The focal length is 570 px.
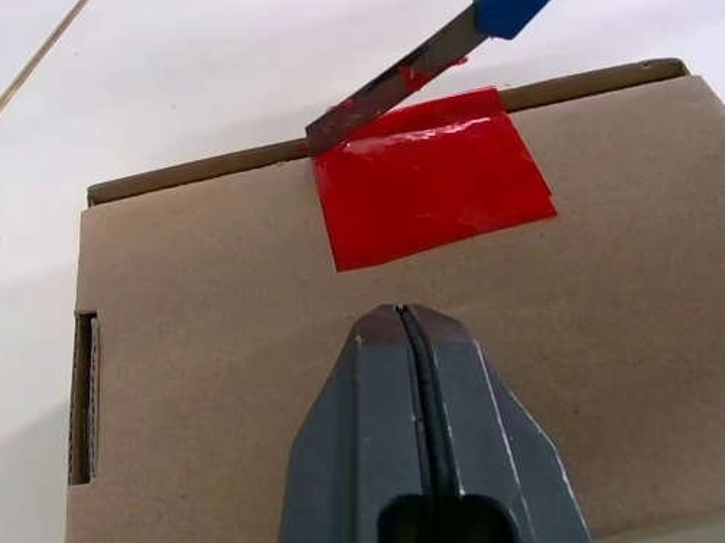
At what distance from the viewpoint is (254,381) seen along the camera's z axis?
10.2 cm

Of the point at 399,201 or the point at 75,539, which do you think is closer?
the point at 75,539

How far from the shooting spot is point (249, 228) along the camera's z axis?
4.77 inches

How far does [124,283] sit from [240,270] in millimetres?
25

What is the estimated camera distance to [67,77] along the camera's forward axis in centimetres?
25.3

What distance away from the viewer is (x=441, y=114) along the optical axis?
0.445 ft

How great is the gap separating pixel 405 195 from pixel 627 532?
75 millimetres

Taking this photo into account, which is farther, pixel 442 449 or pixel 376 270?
pixel 376 270

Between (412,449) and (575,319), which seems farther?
(575,319)

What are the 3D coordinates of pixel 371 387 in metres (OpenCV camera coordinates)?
(0.001, 0.014, 0.070)

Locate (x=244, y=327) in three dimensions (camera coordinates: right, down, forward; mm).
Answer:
(-23, 11, 109)

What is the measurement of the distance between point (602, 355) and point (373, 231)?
0.050 metres

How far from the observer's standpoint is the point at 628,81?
0.459 ft

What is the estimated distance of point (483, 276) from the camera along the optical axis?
11.1 cm

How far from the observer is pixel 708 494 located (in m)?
0.086

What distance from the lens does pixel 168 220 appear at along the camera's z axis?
0.409 feet

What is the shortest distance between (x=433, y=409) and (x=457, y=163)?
74mm

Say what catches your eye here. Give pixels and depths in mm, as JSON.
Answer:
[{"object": "tape", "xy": [429, 176], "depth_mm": 126}]
